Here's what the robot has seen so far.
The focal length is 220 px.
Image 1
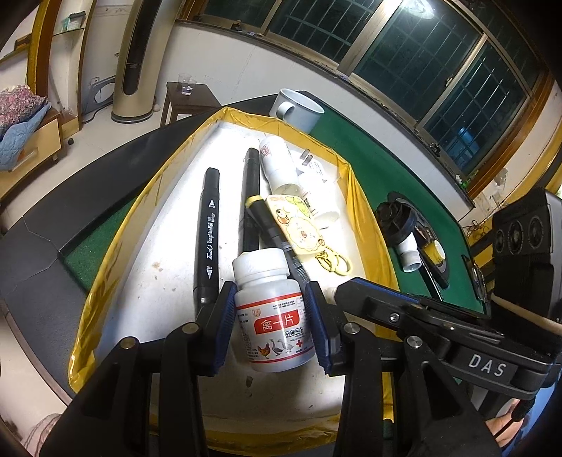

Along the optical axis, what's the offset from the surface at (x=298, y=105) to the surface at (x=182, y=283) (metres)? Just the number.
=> -0.163
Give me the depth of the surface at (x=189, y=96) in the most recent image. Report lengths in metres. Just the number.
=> 0.861
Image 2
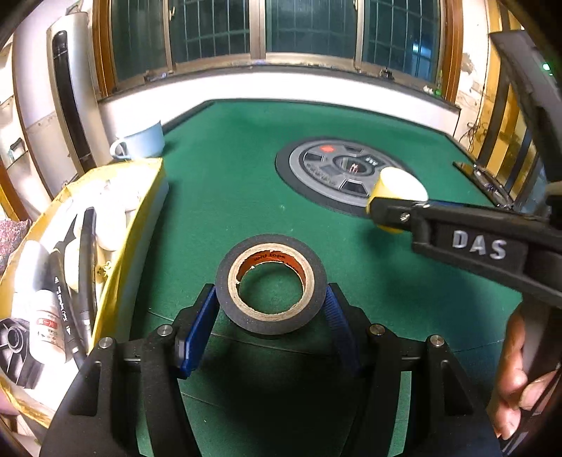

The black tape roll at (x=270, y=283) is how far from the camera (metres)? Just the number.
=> 0.161
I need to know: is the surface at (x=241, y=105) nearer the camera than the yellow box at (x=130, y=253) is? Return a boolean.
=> False
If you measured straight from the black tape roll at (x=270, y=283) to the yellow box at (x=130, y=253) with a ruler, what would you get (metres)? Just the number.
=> 0.110
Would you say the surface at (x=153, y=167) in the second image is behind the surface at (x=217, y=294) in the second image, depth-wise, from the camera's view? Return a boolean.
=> True
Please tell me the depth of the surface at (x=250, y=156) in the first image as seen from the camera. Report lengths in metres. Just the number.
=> 0.207
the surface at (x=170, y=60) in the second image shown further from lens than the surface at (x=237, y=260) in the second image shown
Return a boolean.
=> True
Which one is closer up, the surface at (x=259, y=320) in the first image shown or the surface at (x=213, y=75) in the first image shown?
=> surface at (x=259, y=320) in the first image shown
